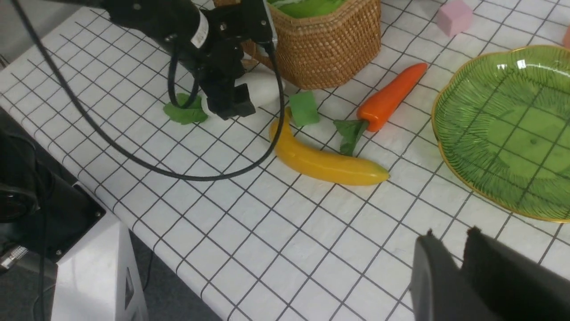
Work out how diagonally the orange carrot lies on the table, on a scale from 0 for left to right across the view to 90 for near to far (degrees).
About 44 degrees.

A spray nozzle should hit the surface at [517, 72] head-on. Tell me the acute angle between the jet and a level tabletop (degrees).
About 36 degrees.

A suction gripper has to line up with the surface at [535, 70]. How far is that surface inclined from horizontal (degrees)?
About 61 degrees.

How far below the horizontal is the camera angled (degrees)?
About 57 degrees.

